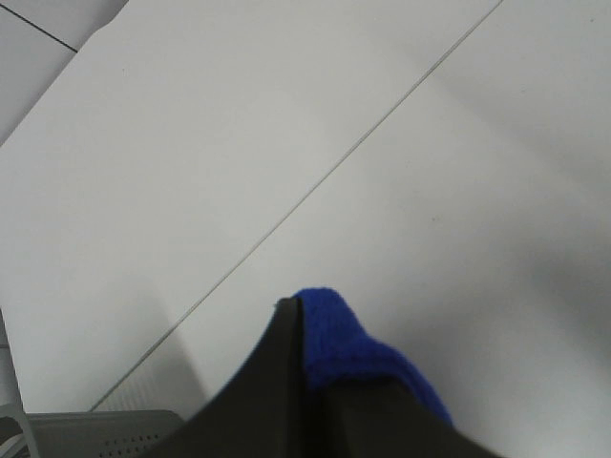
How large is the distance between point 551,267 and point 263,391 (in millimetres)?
389

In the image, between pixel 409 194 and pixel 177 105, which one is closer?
pixel 409 194

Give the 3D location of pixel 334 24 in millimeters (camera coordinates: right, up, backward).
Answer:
(39, 233, -599)

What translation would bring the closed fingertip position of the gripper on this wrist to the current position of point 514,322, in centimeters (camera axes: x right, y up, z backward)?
(17.8, -6.5, -28.1)

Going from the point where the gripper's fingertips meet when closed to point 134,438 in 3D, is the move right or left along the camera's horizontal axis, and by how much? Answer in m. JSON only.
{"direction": "left", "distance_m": 0.166}

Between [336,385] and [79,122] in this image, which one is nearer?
[336,385]

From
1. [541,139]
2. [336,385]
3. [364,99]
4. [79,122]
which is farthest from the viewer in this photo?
[79,122]

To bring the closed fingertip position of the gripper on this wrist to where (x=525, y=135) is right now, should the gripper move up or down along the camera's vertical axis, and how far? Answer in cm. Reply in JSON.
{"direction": "up", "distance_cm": 10.0}

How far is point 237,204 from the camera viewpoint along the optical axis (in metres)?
0.597

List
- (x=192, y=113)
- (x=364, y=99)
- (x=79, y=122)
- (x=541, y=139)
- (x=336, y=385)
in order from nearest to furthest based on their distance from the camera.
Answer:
(x=336, y=385), (x=541, y=139), (x=364, y=99), (x=192, y=113), (x=79, y=122)

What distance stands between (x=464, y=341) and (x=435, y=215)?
120 millimetres

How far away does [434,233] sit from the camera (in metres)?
0.458

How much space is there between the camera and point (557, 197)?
41.3 cm

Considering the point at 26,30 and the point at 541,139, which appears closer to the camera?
the point at 541,139

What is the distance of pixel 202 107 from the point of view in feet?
2.237

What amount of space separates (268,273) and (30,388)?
0.434m

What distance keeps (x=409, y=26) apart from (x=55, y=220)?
0.627m

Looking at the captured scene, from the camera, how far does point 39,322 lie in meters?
0.729

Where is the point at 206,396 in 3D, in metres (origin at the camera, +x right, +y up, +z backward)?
(-0.110, -0.213, -0.537)

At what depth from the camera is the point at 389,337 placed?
1.481ft

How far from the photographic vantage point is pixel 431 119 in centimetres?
49.4

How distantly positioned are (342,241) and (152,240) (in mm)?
294

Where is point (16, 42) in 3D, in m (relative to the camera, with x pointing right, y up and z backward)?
(-0.520, 0.301, -0.862)

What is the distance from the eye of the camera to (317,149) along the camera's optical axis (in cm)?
55.8

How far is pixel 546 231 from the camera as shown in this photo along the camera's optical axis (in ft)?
1.343

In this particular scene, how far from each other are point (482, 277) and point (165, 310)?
1.278ft

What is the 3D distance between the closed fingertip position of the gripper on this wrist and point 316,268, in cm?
39.4
